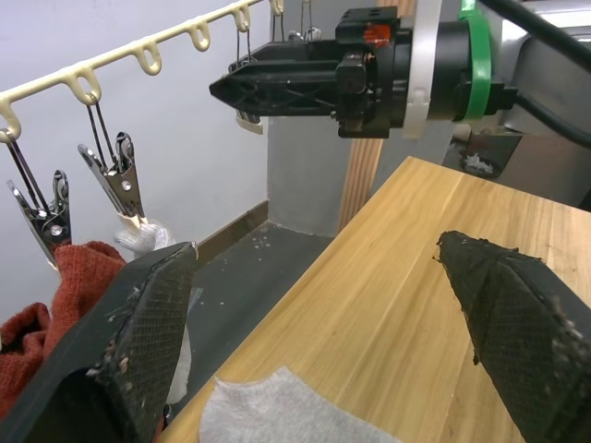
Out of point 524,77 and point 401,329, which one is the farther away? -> Point 401,329
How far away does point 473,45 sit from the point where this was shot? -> 0.16 metres
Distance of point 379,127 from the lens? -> 0.19 metres
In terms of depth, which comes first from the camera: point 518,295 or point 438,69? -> Point 518,295
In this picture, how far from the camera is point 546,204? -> 0.55 metres
